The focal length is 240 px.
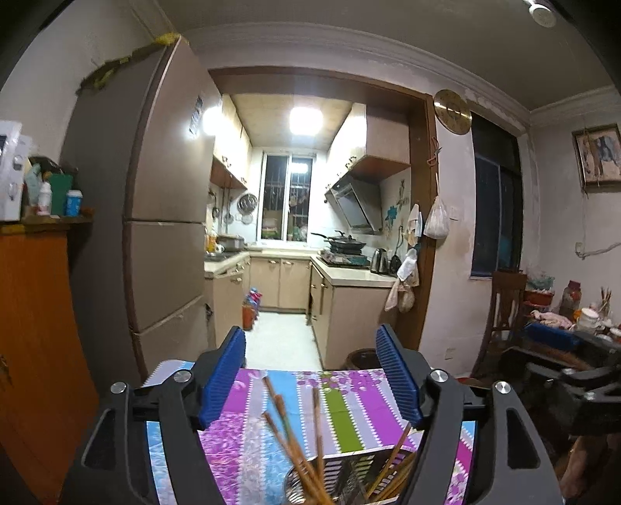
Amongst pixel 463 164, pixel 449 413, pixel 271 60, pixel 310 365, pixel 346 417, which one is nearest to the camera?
pixel 449 413

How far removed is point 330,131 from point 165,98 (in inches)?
94.63

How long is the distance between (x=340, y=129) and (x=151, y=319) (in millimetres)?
2560

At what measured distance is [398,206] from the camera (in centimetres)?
183.0

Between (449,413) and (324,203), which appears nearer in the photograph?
(449,413)

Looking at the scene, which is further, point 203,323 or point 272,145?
point 272,145

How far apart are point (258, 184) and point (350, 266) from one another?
2.007 metres

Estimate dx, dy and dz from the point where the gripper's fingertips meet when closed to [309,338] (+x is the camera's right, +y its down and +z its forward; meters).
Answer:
(0.004, 0.734, 2.299)

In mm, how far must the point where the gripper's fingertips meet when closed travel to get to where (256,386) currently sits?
473

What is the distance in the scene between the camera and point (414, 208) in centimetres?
144.3

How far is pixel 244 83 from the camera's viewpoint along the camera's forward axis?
1.213m

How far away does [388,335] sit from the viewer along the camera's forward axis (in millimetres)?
110

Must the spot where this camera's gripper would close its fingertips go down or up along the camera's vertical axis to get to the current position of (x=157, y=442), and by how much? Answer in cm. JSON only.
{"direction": "down", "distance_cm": 28.0}

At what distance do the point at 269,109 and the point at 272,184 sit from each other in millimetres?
1407

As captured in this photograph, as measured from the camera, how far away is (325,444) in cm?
34.2

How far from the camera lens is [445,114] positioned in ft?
3.994

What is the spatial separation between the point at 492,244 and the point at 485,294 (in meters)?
0.405

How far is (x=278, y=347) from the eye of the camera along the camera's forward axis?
2162 millimetres

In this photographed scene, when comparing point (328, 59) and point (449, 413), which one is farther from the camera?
point (328, 59)

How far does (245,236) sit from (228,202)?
1.814 ft

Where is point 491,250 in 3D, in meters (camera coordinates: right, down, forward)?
(1.442, -0.110, 1.493)

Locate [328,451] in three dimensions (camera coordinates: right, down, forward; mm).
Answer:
(33, 328, 327)

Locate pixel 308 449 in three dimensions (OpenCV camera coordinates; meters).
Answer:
(-0.001, 0.325, 0.329)

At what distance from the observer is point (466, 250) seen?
137.3 centimetres

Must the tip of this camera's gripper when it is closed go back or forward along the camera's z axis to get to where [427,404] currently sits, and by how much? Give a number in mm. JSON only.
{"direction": "back", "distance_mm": 62}

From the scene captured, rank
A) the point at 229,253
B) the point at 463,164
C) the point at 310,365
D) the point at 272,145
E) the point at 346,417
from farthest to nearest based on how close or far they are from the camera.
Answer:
the point at 272,145 → the point at 229,253 → the point at 310,365 → the point at 463,164 → the point at 346,417

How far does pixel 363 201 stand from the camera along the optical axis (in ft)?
7.045
